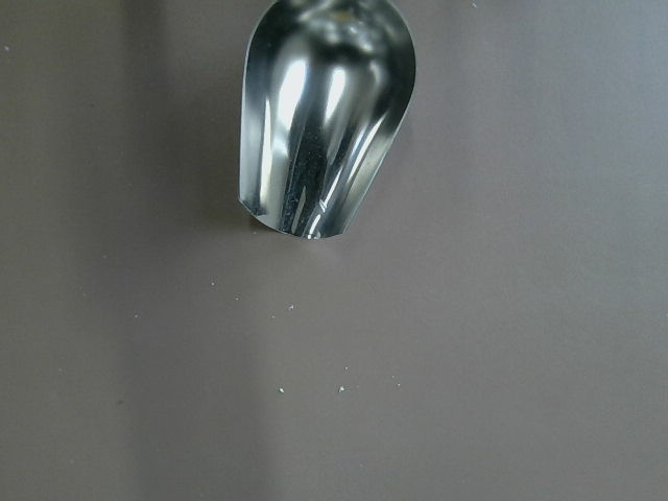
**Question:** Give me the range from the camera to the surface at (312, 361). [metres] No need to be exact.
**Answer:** Around 0.32 metres.

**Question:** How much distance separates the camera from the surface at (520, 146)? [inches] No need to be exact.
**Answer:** Roughly 12 inches.

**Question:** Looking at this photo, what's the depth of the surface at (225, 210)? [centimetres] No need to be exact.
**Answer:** Somewhere near 31 centimetres.

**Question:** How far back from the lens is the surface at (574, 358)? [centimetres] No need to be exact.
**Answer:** Depth: 32 centimetres.

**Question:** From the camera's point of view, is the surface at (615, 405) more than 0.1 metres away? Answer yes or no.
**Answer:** yes

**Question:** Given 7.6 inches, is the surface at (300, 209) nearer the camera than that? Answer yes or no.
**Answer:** no

